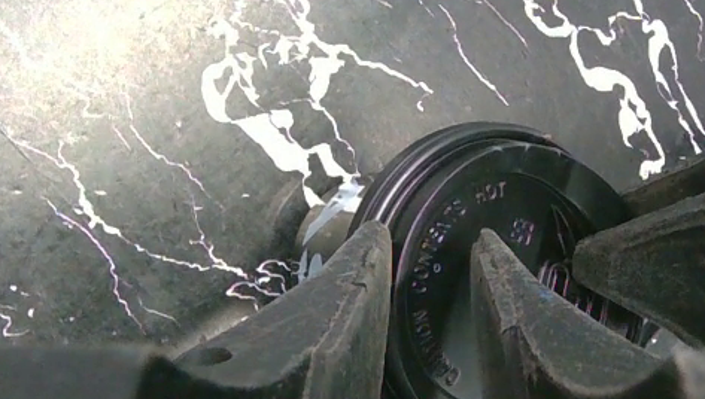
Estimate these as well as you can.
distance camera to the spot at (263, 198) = 9in
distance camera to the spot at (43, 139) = 8in
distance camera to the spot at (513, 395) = 3in
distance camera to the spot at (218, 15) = 9in
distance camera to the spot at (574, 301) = 7in
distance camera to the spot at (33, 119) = 8in
